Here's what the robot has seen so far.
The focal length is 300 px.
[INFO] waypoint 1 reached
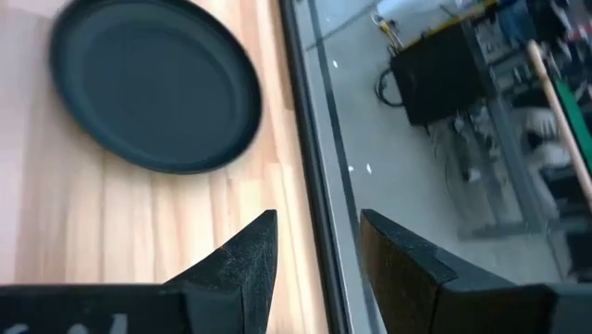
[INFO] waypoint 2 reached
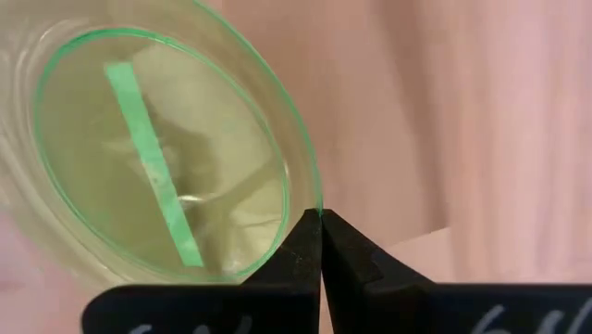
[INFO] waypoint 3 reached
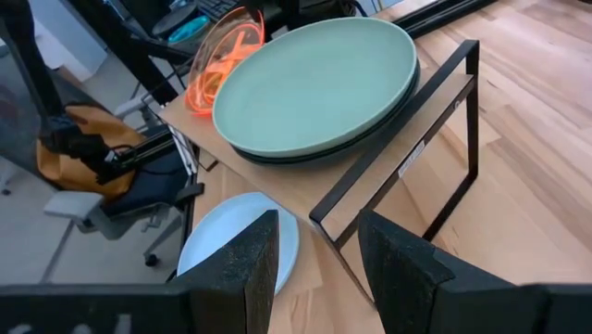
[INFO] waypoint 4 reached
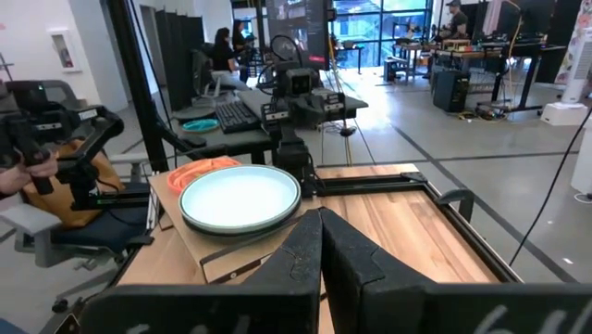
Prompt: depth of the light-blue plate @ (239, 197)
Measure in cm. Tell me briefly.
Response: That's 50.1 centimetres.

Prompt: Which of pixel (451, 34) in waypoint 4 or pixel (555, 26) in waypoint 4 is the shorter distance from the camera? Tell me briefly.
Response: Pixel (555, 26) in waypoint 4 is nearer.

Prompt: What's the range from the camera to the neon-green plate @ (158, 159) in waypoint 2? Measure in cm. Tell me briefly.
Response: Estimated at 15.3 centimetres.

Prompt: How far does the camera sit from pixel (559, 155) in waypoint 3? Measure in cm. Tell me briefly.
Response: That's 33.7 centimetres.

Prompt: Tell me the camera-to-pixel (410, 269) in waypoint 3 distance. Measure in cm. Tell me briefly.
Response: Pixel (410, 269) in waypoint 3 sits about 6.9 centimetres away.

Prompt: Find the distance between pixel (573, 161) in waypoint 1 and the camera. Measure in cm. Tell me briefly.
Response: Around 176.7 centimetres.

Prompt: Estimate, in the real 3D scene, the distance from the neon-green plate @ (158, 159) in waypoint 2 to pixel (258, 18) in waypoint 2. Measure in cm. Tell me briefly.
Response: My estimate is 8.4 centimetres.

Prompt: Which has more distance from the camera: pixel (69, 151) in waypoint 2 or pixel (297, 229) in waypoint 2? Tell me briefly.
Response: The farther one is pixel (69, 151) in waypoint 2.

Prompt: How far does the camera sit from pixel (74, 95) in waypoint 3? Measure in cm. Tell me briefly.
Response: It's 128.8 centimetres away.

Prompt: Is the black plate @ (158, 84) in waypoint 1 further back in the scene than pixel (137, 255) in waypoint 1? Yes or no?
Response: yes

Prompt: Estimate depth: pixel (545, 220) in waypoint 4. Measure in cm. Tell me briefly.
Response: 207.8 centimetres.

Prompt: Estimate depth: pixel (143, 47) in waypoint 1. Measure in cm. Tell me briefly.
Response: About 29.8 centimetres from the camera.

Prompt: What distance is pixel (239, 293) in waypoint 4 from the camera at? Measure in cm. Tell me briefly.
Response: Maybe 3.5 centimetres.

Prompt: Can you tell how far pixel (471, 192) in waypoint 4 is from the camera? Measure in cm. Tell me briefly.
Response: Depth: 75.3 centimetres.

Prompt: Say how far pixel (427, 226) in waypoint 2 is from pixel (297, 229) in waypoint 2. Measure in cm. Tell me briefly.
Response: 12.7 centimetres or so.

